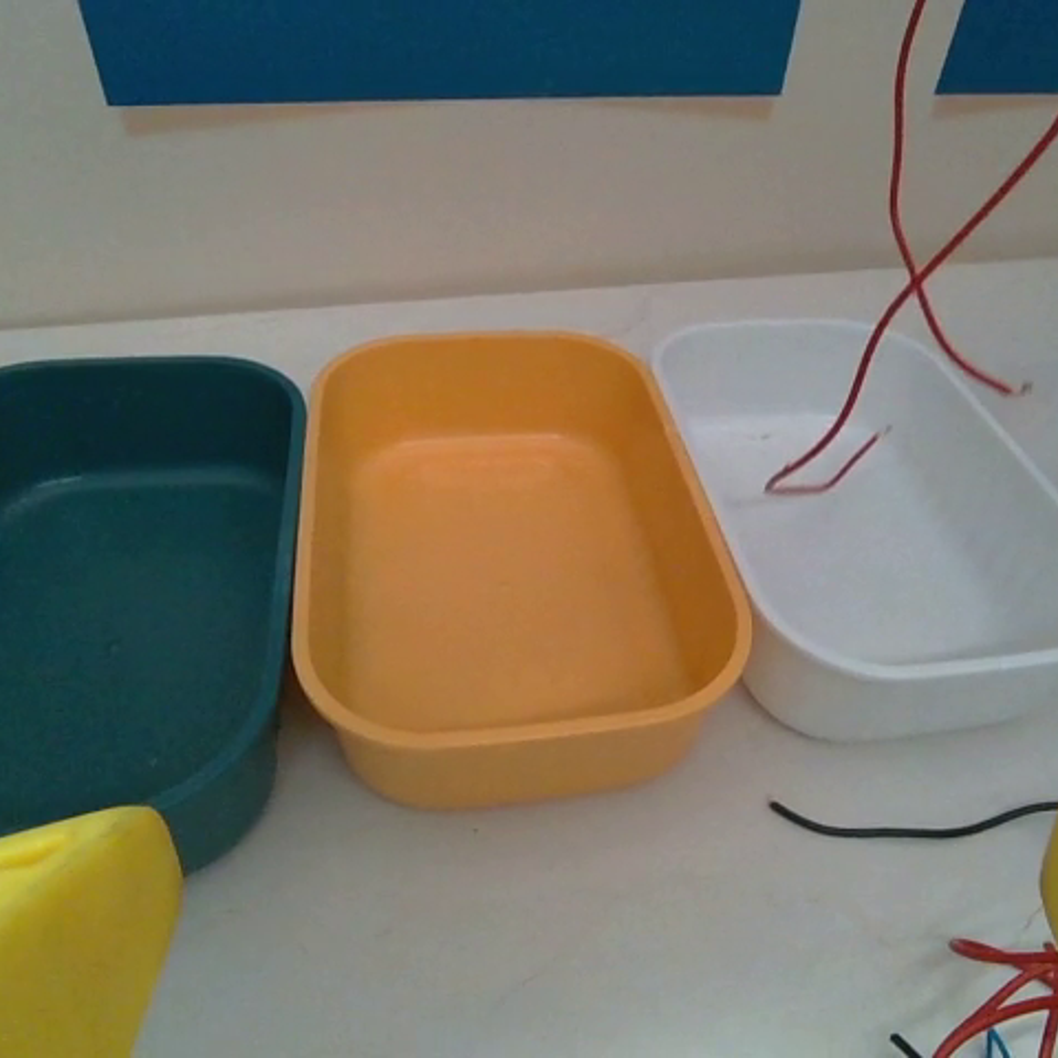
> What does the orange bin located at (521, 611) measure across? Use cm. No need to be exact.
Best guess: 16 cm.
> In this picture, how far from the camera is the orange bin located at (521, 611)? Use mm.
The camera is 395 mm from the orange bin located at (521, 611).
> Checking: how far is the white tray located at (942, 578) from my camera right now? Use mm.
Its depth is about 433 mm.
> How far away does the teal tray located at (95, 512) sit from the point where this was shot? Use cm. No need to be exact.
42 cm or so.
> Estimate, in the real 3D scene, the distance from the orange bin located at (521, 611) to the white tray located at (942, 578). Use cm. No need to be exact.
They're about 21 cm apart.
